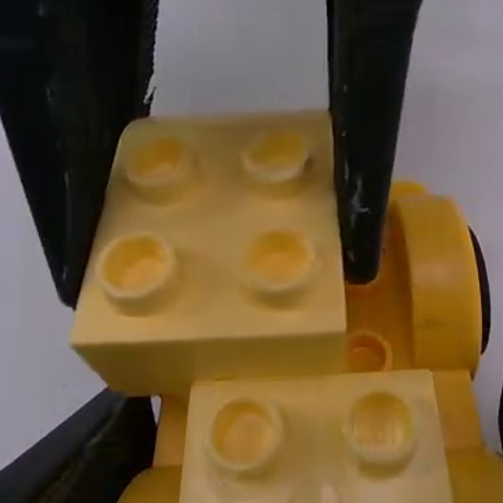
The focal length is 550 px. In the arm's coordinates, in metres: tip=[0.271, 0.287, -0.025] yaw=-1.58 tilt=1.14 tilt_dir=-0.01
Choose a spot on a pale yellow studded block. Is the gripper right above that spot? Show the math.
Pale yellow studded block: at (316, 459)
Where the gripper would land: (329, 399)
Error right in the picture: about -0.001 m
Error up in the picture: about -0.017 m
Picture right, in the arm's axes = (cos(yaw), sin(yaw)) = (cos(-1.58), sin(-1.58)) = (-0.009, -1.000)
Picture up, in the arm's axes = (-sin(yaw), cos(yaw)) = (1.000, -0.009)
Move = error right * picture right + error up * picture up = -0.001 * (-0.009, -1.000) + (-0.017) * (1.000, -0.009) = (-0.017, 0.001) m
New position = tip + move = (0.271, 0.287) + (-0.017, 0.001) = (0.254, 0.288) m
Distance to move = sqrt((-0.017)^2 + 0.001^2) = 0.017 m
Lined up (within 0.02 m)? 0.017 < 0.02, so yes
